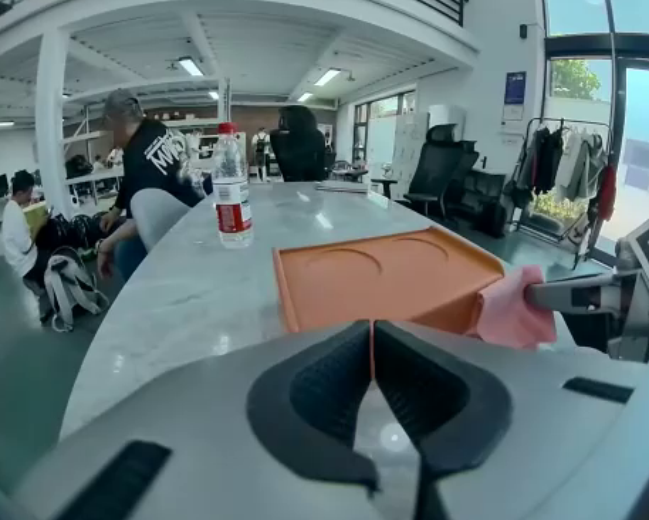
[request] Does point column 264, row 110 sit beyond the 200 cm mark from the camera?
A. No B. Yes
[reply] B
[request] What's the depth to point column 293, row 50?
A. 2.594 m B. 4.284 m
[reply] A
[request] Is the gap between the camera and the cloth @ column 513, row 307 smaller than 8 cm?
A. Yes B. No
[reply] B
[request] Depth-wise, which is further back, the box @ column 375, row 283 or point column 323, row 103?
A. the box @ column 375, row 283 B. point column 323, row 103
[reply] B
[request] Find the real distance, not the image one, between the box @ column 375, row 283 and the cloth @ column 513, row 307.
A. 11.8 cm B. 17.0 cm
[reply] B
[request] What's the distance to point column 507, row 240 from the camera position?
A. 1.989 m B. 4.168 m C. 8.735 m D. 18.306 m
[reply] A
